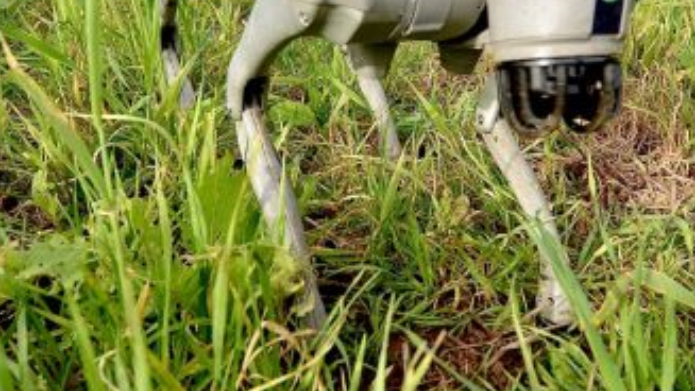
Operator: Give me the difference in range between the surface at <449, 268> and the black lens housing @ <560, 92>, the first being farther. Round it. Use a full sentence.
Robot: The surface at <449, 268> is more remote from the camera than the black lens housing @ <560, 92> by 25 centimeters.
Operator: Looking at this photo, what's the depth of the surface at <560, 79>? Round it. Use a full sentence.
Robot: The distance from the camera to the surface at <560, 79> is 85 centimeters.
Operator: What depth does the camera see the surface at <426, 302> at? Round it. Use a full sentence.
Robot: In camera coordinates, the surface at <426, 302> has a depth of 104 centimeters.
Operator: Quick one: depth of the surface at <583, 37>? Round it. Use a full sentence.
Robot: From the viewpoint of this photo, the surface at <583, 37> is 85 centimeters away.
